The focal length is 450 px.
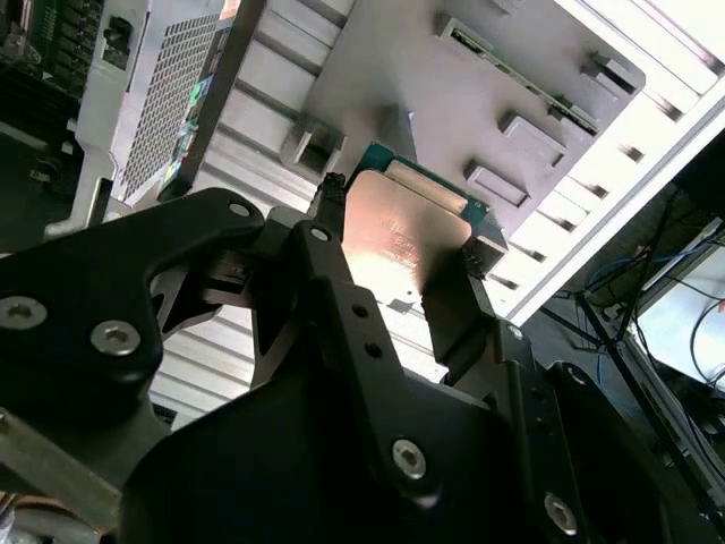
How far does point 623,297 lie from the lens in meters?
1.425

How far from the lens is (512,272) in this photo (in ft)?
1.465

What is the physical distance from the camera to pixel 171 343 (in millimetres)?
516

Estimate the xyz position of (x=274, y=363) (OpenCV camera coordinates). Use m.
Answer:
(-0.019, 0.020, 0.098)

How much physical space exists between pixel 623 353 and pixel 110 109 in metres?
1.259

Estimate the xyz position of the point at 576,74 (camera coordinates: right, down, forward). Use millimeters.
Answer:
(163, -148, 336)

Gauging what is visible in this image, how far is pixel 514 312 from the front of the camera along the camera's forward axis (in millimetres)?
475

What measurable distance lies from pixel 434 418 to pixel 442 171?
328mm

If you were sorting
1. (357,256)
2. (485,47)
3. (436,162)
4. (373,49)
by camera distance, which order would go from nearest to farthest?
(357,256) < (485,47) < (373,49) < (436,162)

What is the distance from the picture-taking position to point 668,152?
0.376m

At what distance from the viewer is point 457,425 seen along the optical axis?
81mm

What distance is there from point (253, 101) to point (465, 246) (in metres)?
0.277

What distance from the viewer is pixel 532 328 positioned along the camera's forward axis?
1593 millimetres

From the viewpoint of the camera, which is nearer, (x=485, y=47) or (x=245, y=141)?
(x=485, y=47)

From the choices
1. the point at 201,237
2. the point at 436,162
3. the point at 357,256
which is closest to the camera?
the point at 201,237

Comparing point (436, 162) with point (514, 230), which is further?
point (514, 230)

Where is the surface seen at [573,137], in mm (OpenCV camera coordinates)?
(173, -107, 362)

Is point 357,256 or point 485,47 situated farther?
point 485,47

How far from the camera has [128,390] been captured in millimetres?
61

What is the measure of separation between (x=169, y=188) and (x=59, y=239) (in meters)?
0.316

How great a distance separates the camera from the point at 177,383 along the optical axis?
1.817 feet

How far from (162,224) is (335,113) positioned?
0.296 metres

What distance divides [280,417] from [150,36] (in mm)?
190
